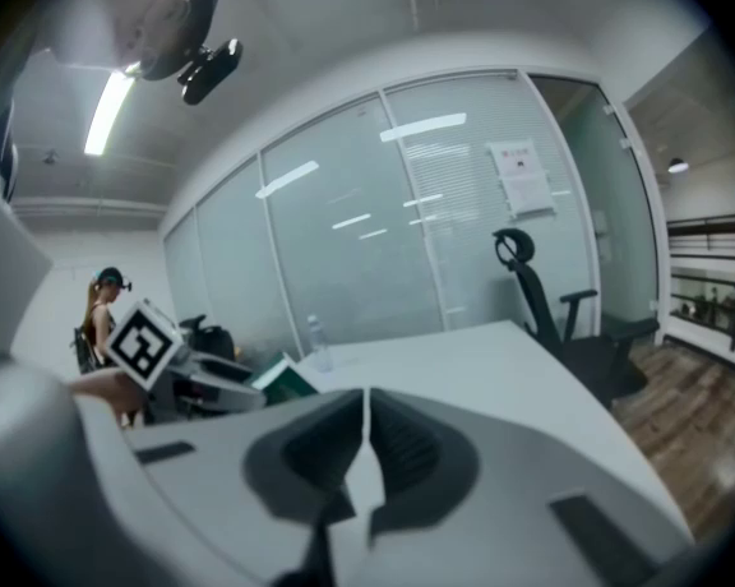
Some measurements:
distance from camera to the point at [380, 319] = 1.21 metres
the point at [218, 323] minus the point at [329, 286] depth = 0.43 metres
nearer the camera, the point at [286, 305] or the point at [393, 155] = the point at [393, 155]
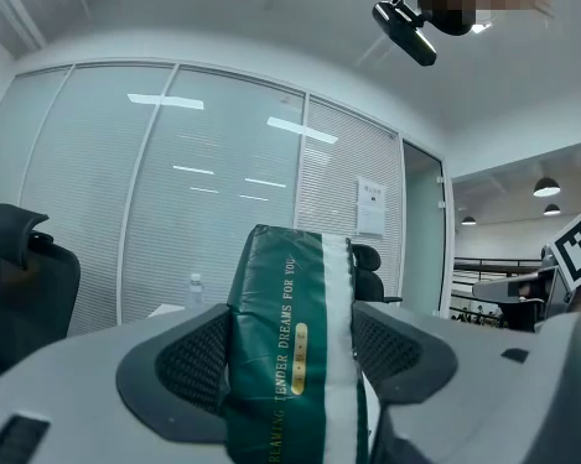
distance from camera to the point at [187, 126] = 1.05 metres
the point at [328, 67] minus the point at [129, 276] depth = 0.51 metres
nearer the camera, the point at [222, 64] or the point at [310, 69] = the point at [222, 64]
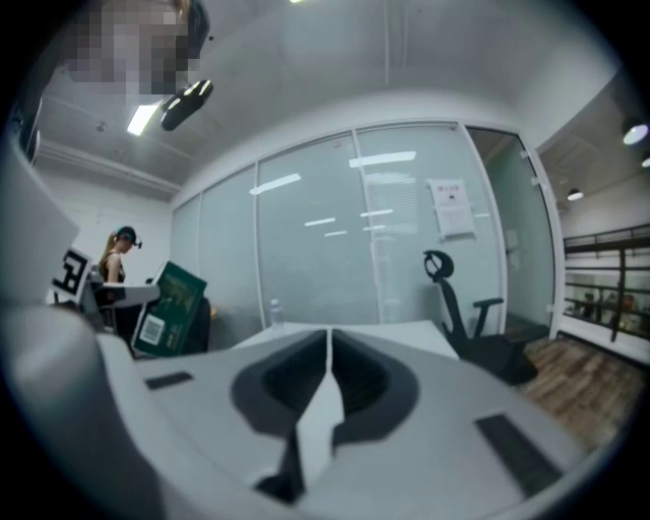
distance from camera to the point at [263, 301] = 1.37 metres
nearer the camera, the point at [319, 280] or the point at [247, 181] = the point at [319, 280]
